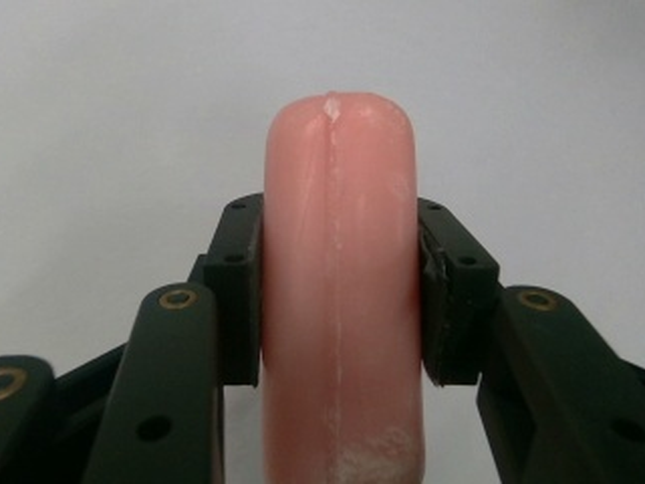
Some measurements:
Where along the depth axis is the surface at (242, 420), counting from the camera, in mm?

153 mm.

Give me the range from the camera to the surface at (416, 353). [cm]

8.3 cm.

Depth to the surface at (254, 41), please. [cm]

19.1 cm.

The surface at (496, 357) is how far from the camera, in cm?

7.7 cm.

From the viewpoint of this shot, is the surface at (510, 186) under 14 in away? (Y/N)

Y.

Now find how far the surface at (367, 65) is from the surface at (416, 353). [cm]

15.3 cm.

